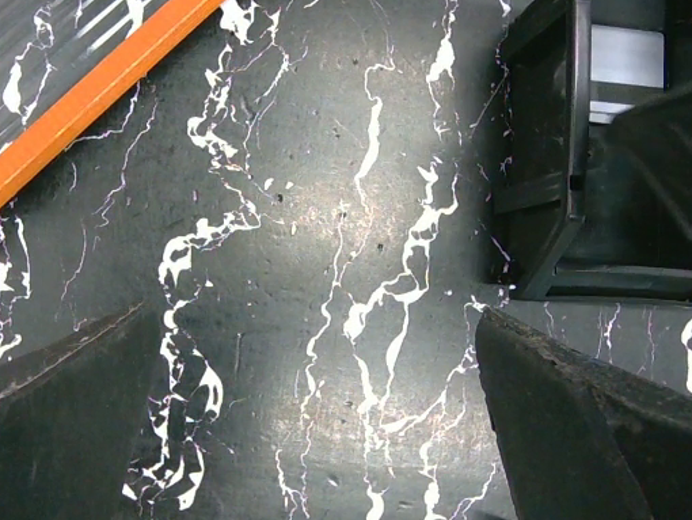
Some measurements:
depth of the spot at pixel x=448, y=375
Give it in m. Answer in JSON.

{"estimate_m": 0.314}

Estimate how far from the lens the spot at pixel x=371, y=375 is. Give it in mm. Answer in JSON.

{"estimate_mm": 307}

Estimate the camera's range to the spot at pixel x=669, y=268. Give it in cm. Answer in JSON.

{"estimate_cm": 30.0}

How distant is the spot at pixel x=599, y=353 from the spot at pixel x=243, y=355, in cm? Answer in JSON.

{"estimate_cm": 21.4}

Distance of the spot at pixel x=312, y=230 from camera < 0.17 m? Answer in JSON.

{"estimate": false}

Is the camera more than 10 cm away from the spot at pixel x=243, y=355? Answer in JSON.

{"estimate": true}

